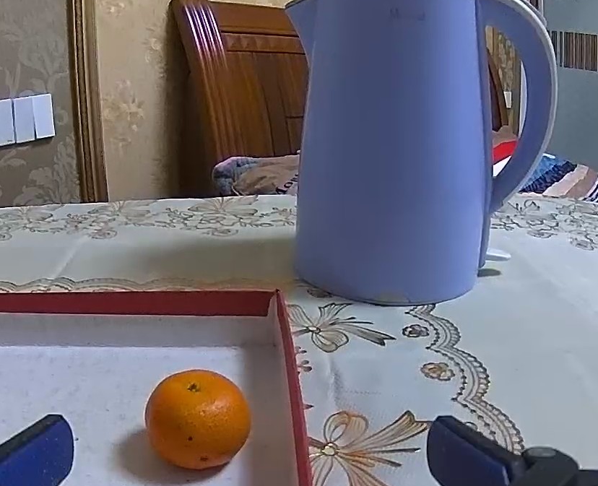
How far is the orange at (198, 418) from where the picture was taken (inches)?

It's about 7.8 in away.

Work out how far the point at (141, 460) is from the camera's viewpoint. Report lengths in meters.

Around 0.212 m.

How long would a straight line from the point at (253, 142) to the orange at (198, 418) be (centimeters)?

Estimated: 115.1 cm.

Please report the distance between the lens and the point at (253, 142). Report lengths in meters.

Its depth is about 1.304 m.

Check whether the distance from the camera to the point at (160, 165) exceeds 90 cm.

yes

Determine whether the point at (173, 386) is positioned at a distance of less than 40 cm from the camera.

yes

